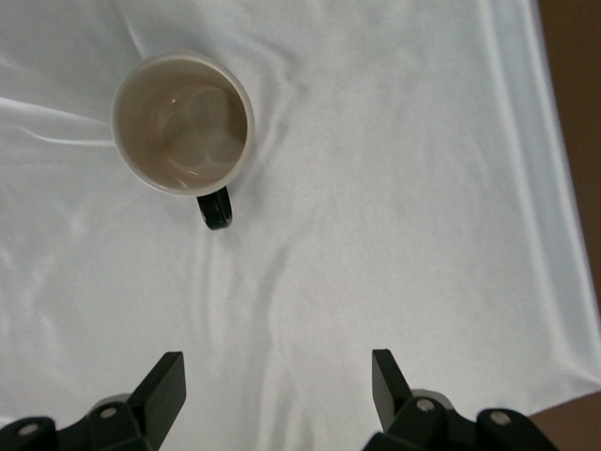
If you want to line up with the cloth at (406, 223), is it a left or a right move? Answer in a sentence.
Horizontally, the cloth at (406, 223) is offset from the gripper to the right.
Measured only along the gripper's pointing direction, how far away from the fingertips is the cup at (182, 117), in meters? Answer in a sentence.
The axial distance from the jaws to the cup at (182, 117) is 0.170 meters.
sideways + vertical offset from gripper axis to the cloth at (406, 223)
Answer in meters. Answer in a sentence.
Aligning the claw with the cloth at (406, 223) in the tool frame takes 0.114 meters to the right and 0.041 meters up.
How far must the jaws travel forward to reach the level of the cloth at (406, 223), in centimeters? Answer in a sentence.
The fingertips would draw even with the cloth at (406, 223) after a forward move of 19.8 centimeters.
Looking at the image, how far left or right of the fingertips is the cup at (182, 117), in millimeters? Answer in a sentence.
The horizontal offset in the image from the tool tip to the cup at (182, 117) is 93 millimeters to the left.
